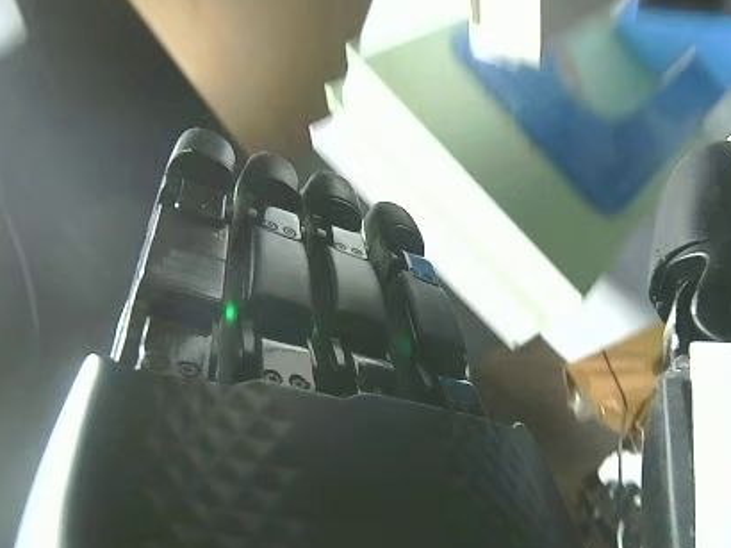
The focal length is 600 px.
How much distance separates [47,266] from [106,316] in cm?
9.3

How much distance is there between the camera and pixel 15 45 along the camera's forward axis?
0.72 m

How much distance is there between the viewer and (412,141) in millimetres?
310

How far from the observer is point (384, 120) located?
0.31 meters

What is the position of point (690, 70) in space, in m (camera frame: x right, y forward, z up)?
(0.229, 0.404, 0.145)

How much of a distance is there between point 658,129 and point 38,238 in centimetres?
71.8

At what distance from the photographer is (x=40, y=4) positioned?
0.76 m

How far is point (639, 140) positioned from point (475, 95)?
120mm

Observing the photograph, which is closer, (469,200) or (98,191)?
(469,200)

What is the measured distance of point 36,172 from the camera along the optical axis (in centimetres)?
77.9

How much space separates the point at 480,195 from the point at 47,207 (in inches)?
25.97

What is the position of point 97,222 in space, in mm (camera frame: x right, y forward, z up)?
(-340, 826, 63)

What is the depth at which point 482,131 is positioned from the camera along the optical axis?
0.32 m

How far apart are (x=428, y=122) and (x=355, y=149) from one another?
0.180 ft

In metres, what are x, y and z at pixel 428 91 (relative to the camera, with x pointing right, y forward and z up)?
(0.033, 0.314, 0.093)

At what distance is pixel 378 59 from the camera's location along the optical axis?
0.31 metres

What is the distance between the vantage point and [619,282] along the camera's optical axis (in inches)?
26.38

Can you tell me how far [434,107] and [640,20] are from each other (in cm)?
21.1

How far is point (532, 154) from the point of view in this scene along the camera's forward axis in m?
0.33

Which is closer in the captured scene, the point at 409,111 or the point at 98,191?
the point at 409,111
